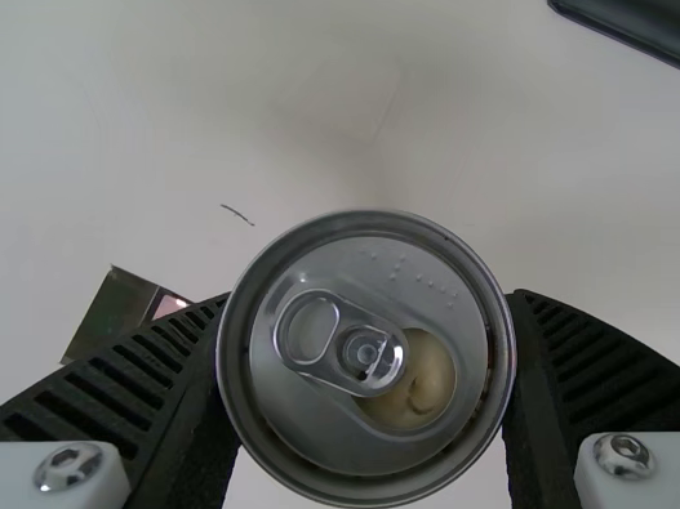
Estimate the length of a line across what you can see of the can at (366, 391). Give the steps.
Physical span ≈ 5.5 cm
Edges: (366, 210), (366, 508)
Span in pixels = 508 - 210 = 298 px
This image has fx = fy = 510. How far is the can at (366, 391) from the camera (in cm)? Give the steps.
Depth = focal length * physical span / span in pixels = 510 * 5.5 / 298 = 9.4 cm
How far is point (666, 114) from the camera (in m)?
0.309
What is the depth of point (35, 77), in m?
0.296
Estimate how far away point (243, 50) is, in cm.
30.2
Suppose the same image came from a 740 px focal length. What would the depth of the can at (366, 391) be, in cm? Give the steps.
Depth = focal length * physical span / span in pixels = 740 * 5.5 / 298 = 13.7 cm
